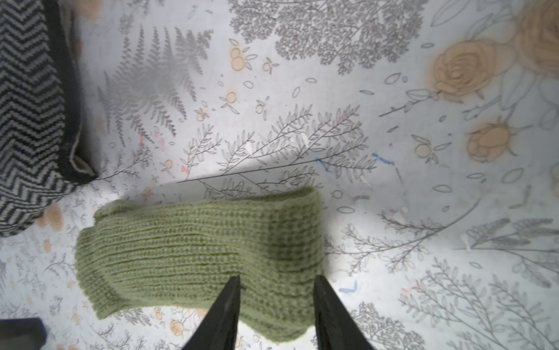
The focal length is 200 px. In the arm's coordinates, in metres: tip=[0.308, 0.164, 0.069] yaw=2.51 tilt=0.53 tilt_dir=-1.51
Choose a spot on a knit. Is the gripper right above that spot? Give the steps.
Knit: at (164, 254)
Where the gripper would land: (296, 255)
Gap right in the image ≈ -0.117 m
Gap up in the image ≈ -0.019 m
Image right, in the arm's axes = (cos(yaw), sin(yaw)) = (cos(2.51), sin(2.51)) = (-0.807, 0.590)
Image up, in the arm's axes = (-sin(yaw), cos(yaw)) = (-0.590, -0.807)
Move = gap right × image right + gap up × image up = -0.117 × (-0.807, 0.590) + (-0.019) × (-0.590, -0.807) = (0.106, -0.054) m
New position = tip + move = (0.308, 0.164) + (0.106, -0.054) = (0.414, 0.110) m
Length of the move = √(0.106² + (-0.054)²) = 0.119 m
Lined up (within 0.02 m)? 0.119 ≥ 0.02, so no
